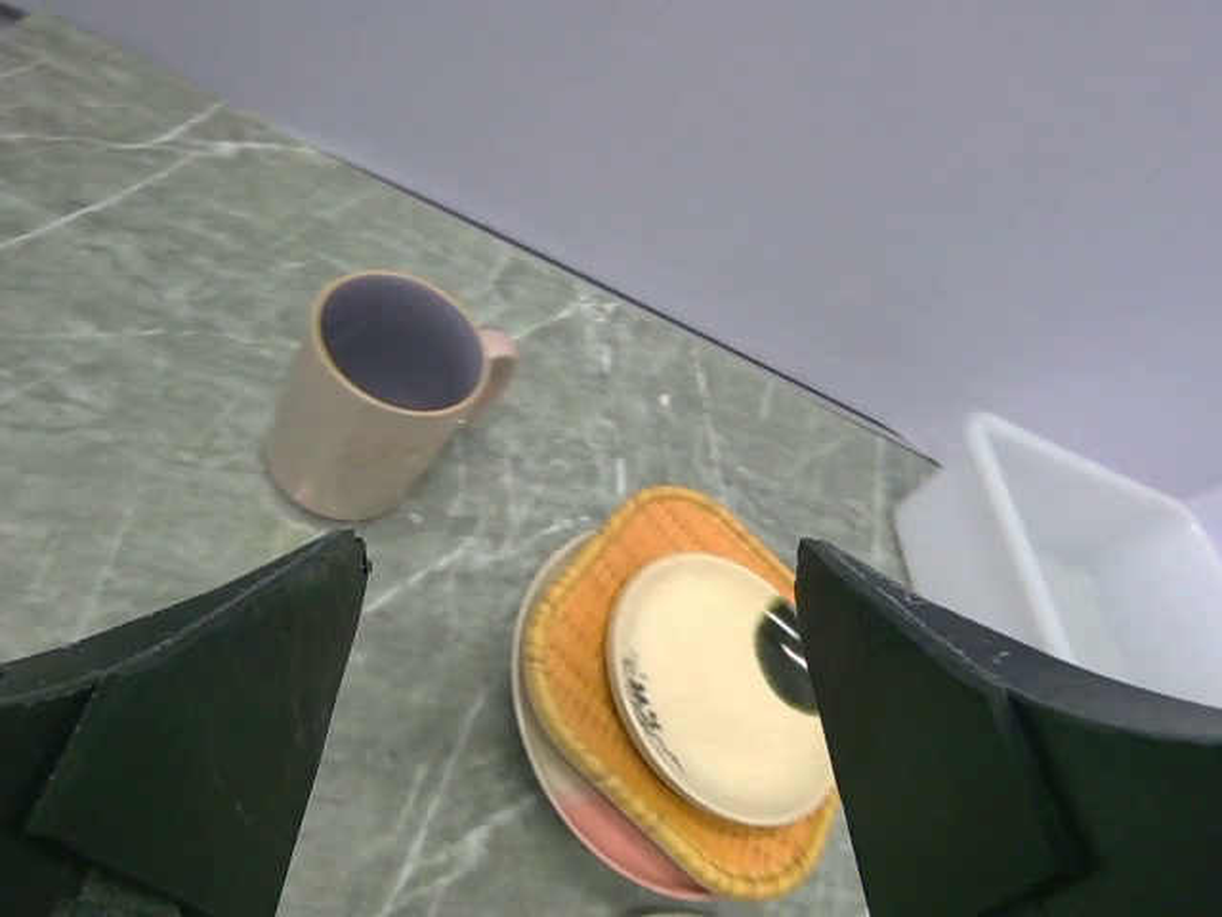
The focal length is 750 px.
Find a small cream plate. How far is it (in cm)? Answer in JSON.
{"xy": [739, 749], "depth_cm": 40.1}
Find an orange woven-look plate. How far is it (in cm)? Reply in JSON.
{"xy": [739, 860], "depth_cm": 36.7}
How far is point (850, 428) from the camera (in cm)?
75.9
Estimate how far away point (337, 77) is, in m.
0.522
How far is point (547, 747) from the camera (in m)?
0.358
